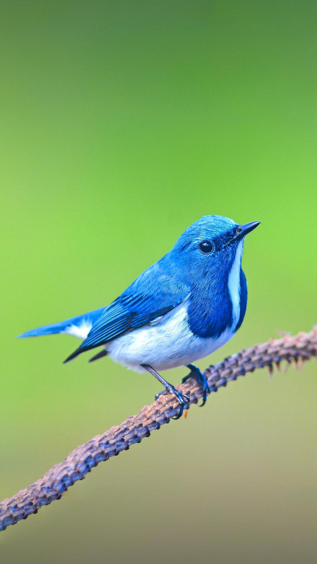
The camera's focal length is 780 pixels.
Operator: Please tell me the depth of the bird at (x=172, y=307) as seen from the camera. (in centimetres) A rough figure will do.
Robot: about 32 cm
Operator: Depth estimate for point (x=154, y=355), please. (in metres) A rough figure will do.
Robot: about 0.32 m
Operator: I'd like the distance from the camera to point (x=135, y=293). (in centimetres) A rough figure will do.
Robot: about 33 cm
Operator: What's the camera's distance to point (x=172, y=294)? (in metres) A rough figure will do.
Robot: about 0.32 m
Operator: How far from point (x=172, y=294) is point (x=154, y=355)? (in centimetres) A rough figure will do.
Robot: about 3 cm
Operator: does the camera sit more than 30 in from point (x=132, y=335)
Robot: no
